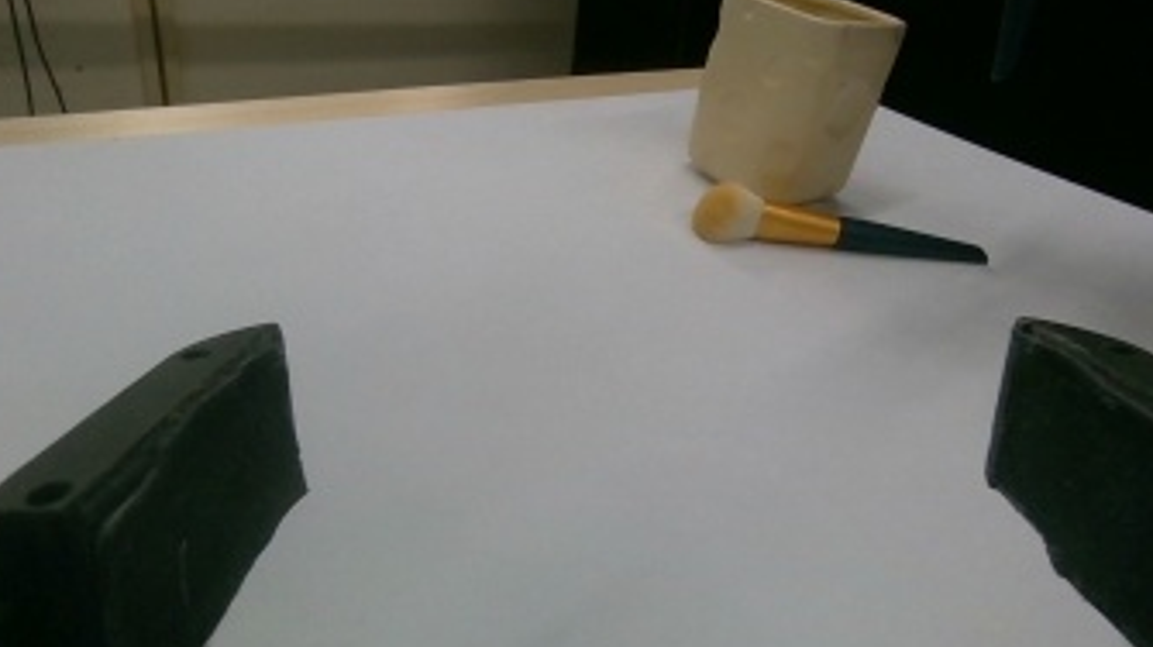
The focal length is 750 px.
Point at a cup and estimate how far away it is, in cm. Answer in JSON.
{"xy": [803, 53], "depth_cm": 37.8}
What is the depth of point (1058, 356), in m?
0.082
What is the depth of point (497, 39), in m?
1.762
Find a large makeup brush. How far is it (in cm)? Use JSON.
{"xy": [738, 218], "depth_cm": 37.8}
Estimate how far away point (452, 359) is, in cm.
27.1
